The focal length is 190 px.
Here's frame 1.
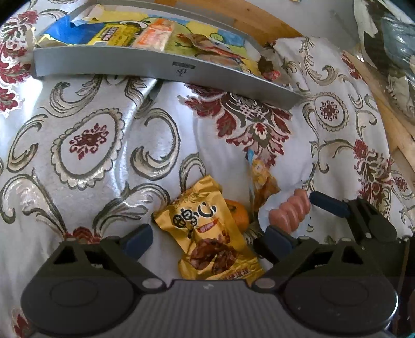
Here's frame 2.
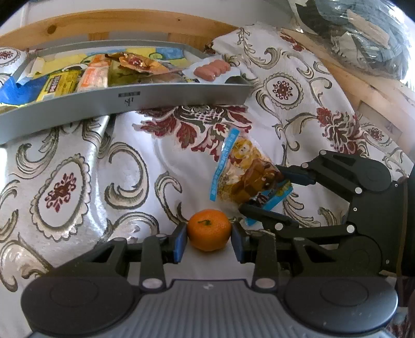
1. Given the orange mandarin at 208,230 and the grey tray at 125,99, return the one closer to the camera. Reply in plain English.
The orange mandarin is nearer.
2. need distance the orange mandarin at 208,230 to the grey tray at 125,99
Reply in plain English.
15.6 centimetres or so.
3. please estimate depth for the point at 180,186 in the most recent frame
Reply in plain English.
Maybe 18.0 centimetres.
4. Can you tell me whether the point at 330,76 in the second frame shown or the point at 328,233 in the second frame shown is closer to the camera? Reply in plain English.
The point at 328,233 in the second frame shown is in front.
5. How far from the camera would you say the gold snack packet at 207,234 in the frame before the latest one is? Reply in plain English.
14.3 centimetres.
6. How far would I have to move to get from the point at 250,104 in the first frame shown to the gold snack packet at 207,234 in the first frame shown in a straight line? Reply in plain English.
Estimated: 16.5 centimetres.
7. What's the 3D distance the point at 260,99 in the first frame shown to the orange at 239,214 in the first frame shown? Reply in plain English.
Roughly 16.1 centimetres in a straight line.
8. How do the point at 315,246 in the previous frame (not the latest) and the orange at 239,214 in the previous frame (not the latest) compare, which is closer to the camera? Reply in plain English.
Closer: the point at 315,246 in the previous frame (not the latest)
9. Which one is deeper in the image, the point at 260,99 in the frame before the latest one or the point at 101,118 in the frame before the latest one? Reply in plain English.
The point at 260,99 in the frame before the latest one, I'd say.
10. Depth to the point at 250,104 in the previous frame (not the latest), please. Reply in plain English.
22.3 centimetres or so.
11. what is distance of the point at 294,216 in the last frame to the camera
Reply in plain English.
Maybe 20.4 centimetres.
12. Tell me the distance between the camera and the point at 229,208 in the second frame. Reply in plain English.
It's roughly 19.1 centimetres from the lens.
